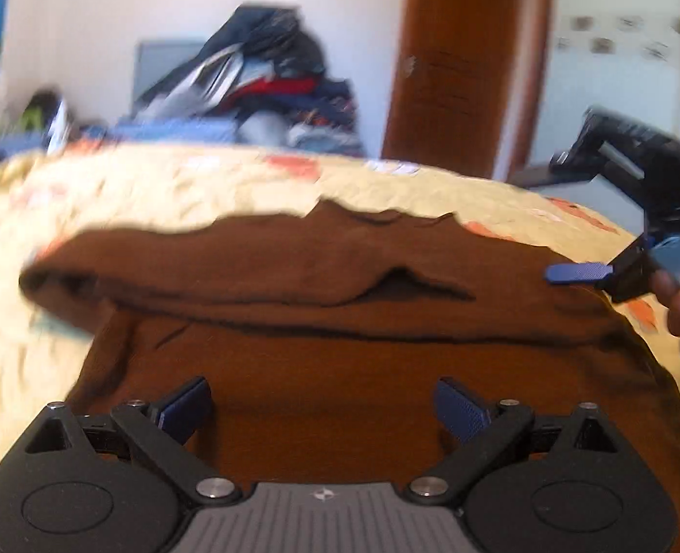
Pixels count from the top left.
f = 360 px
Question: What's the camera's distance to the spot at pixel (504, 23)? Reply in plain English.
Answer: The distance between the camera and the spot at pixel (504, 23) comes out to 195.1 cm.

Question: How far is the yellow flowered bedspread near (144, 198) from me, looking through this camera? Reply in plain English.
Answer: From the lens, the yellow flowered bedspread near (144, 198) is about 35.6 cm away.

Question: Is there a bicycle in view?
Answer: No, there isn't.

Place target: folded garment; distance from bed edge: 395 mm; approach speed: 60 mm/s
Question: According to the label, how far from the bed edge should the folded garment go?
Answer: It should go 395 mm from the bed edge.

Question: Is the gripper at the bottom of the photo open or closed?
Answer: The gripper is open.

Question: Identify whichever of the brown door near (460, 71) and the spot at pixel (468, 185) lies farther from the camera. Reply in plain English.
Answer: Between the brown door near (460, 71) and the spot at pixel (468, 185), the more distant from the lens is the brown door near (460, 71).

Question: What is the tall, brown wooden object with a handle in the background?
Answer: It is a door.

